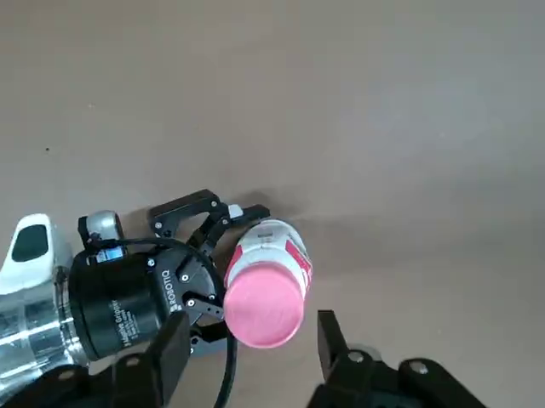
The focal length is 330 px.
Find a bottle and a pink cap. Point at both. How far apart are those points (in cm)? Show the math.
Bottle: pixel (269, 271), depth ≈ 16.2 cm
Pink cap: pixel (264, 303), depth ≈ 15.9 cm
Gap in the image plane ≈ 1.5 cm
Depth gap = 16.2 - 15.9 = 0.3 cm
Total distance = √(gap in the image plane² + depth gap²) = √(1.5² + 0.3²) = 1.5 cm
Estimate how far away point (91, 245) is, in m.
0.303
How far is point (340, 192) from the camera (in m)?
0.350
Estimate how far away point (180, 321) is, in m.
0.134
